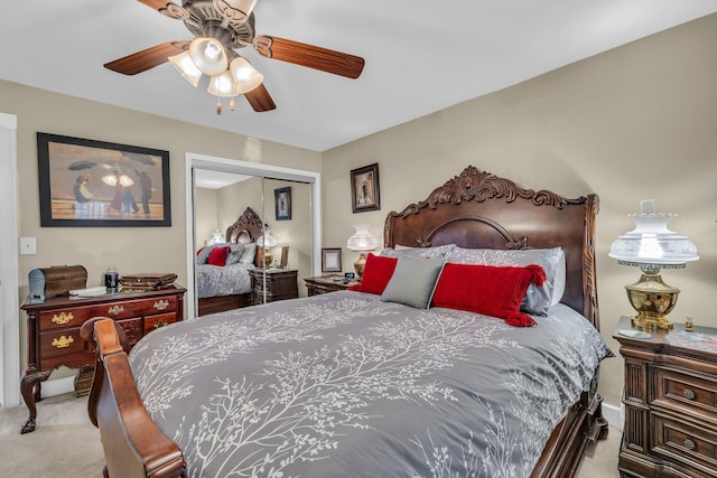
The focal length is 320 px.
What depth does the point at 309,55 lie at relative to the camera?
167 cm

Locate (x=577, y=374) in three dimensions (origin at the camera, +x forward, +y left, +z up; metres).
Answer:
(1.62, -1.10, -0.68)

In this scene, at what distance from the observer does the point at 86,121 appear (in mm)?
2805

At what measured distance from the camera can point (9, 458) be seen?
187 centimetres

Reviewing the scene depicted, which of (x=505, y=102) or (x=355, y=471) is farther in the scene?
(x=505, y=102)

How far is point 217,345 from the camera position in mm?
1371

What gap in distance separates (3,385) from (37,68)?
2369 mm

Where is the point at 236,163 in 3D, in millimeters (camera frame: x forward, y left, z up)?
(3717, 1393, 860)

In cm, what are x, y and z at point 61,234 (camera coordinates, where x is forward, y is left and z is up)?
(269, 247, 4)

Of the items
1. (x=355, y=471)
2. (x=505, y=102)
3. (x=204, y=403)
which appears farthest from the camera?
(x=505, y=102)

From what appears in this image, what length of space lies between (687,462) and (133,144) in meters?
4.38

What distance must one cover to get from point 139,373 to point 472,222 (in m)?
2.45

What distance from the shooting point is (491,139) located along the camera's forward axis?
2.78m

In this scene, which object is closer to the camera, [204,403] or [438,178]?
[204,403]

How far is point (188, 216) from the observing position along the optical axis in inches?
132

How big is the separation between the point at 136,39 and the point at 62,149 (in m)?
1.36

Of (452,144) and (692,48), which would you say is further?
(452,144)

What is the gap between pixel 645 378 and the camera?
5.33 ft

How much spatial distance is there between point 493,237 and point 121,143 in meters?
3.39

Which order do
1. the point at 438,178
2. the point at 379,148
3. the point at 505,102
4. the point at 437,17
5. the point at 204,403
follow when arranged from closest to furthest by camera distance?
the point at 204,403 → the point at 437,17 → the point at 505,102 → the point at 438,178 → the point at 379,148

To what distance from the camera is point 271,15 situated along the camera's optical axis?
70.2 inches

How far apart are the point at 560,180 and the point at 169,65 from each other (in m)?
2.94

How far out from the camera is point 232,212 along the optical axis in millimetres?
3801
